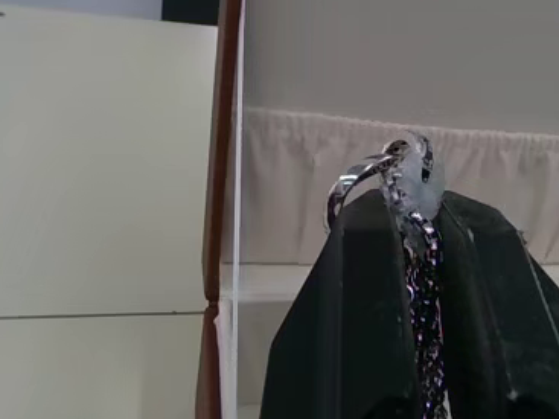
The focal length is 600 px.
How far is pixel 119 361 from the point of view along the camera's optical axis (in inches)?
9.98

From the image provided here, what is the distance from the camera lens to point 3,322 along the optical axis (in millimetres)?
264

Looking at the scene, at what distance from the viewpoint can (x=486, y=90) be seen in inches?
8.54

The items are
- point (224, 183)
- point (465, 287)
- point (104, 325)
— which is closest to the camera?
point (465, 287)

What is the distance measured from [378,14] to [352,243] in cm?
14.5

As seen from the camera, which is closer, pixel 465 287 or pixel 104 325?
pixel 465 287

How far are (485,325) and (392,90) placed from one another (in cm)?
15.9

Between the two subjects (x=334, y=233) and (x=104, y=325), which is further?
(x=104, y=325)

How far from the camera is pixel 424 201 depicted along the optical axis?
0.08m

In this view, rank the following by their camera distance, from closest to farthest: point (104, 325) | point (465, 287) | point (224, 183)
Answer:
point (465, 287) → point (224, 183) → point (104, 325)

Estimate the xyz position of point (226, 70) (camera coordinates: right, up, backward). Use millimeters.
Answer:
(-16, 42, -183)

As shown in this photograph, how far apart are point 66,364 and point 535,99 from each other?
8.23 inches

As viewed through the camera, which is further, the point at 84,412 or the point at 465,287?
the point at 84,412

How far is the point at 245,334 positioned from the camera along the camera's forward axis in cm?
21.1

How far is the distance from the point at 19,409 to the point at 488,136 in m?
0.20

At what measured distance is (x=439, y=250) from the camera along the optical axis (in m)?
0.08

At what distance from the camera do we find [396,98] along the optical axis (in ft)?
0.70

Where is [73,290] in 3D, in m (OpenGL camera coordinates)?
(-0.090, -0.035, -0.283)

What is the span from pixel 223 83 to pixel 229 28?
1.7cm

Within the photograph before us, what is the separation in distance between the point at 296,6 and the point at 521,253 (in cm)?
14.5

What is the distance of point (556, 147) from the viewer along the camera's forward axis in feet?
0.74

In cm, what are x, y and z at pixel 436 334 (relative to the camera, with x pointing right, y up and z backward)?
(2.1, -1.6, -7.9)

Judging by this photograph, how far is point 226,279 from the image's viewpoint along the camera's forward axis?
21.6cm
